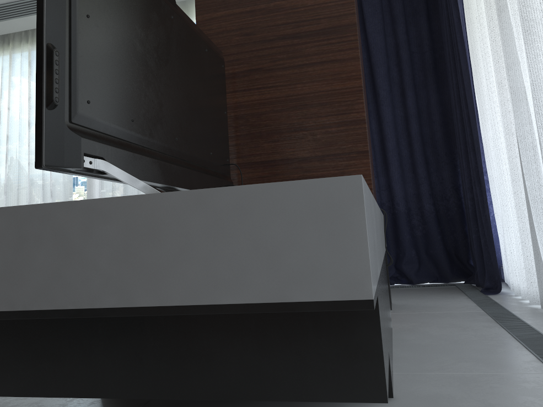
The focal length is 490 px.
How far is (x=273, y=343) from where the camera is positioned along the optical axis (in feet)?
3.11

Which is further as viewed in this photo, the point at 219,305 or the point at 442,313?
the point at 442,313

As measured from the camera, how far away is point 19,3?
407 centimetres

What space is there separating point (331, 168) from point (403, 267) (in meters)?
1.76

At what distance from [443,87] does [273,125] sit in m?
2.03

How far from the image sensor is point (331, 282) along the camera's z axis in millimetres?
752

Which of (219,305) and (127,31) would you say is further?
(127,31)

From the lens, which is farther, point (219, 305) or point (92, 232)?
point (92, 232)

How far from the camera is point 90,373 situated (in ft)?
3.39

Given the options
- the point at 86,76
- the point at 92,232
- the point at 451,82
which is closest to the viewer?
the point at 92,232

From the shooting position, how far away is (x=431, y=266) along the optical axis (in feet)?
12.1

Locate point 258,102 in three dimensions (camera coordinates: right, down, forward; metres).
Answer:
(-0.06, -0.48, 2.29)

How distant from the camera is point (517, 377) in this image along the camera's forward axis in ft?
4.50

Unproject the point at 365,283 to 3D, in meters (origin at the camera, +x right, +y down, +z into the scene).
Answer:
(0.14, 0.12, 0.74)

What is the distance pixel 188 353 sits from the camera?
99 cm

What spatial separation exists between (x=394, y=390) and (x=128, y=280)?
83 centimetres

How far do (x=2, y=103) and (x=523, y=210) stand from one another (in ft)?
15.3

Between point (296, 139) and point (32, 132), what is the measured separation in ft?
11.1

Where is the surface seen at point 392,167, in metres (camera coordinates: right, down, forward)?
(0.92, -0.28, 3.71)

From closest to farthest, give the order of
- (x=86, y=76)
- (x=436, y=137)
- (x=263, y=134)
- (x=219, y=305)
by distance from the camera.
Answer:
(x=219, y=305) → (x=86, y=76) → (x=263, y=134) → (x=436, y=137)

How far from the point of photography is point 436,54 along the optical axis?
3.74 m

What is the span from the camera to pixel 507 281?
299cm

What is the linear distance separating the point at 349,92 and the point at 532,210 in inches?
38.5
